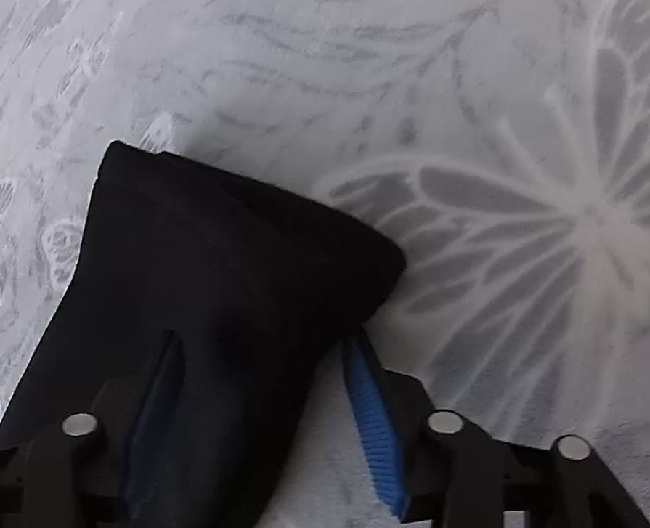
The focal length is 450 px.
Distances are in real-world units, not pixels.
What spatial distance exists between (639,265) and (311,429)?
0.10 metres

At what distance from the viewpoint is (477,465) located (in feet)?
0.23

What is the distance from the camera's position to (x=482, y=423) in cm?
10.5

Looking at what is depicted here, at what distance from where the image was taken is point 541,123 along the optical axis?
11.0 cm

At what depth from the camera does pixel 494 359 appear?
0.352 feet

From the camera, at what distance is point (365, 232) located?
124mm

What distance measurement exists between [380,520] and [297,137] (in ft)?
0.41

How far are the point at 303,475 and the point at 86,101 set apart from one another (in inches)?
9.13

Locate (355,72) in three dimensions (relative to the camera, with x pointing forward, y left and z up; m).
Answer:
(0.141, -0.012, 0.064)

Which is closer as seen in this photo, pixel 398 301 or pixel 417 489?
pixel 417 489

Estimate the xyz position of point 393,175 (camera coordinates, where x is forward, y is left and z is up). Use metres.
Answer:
(0.130, -0.021, 0.026)

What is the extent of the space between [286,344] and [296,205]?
42mm

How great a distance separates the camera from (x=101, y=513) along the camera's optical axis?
61mm

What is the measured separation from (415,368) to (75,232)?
7.12 inches

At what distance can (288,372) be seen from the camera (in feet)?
0.40

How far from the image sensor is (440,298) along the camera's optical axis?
0.12 meters

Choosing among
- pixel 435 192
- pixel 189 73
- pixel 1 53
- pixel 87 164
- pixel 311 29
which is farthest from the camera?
pixel 1 53

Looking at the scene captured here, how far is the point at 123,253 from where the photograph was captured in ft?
0.53

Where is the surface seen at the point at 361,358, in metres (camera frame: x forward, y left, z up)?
(0.107, -0.009, -0.023)

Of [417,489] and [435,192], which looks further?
[435,192]

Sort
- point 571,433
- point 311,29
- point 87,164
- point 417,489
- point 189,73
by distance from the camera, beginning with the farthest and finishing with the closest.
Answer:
point 87,164 > point 189,73 > point 311,29 > point 571,433 > point 417,489

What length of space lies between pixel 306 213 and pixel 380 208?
22mm

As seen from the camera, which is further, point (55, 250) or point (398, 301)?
point (55, 250)
